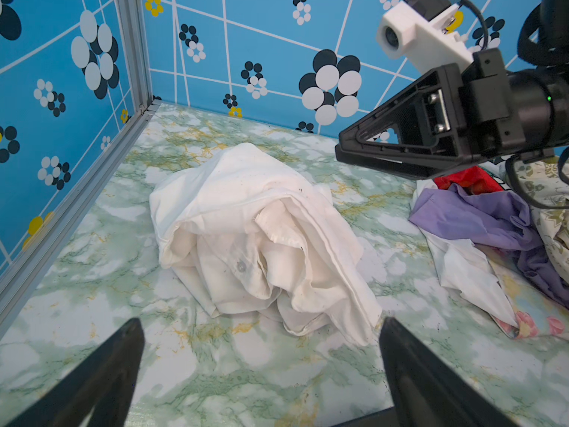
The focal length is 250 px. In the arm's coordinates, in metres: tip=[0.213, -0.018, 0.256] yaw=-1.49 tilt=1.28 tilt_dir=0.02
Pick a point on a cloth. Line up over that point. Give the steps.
Cloth: pixel (260, 247)
Going straight down, the gripper lands at: (211, 420)
Error right in the picture ≈ 0.031 m
Error up in the picture ≈ 0.119 m
Picture right, in the arm's axes = (cos(yaw), sin(yaw)) = (cos(-1.49), sin(-1.49)) = (0.081, -0.997)
Picture up, in the arm's axes = (-sin(yaw), cos(yaw)) = (0.997, 0.081)
Move = error right × picture right + error up × picture up = 0.031 × (0.081, -0.997) + 0.119 × (0.997, 0.081) = (0.121, -0.021) m
Target = tip + move = (0.213, -0.018) + (0.121, -0.021) = (0.334, -0.039) m
Distance to move = √(0.121² + (-0.021)²) = 0.123 m
Lined up to begin with (within 0.02 m)? 0.123 ≥ 0.02, so no
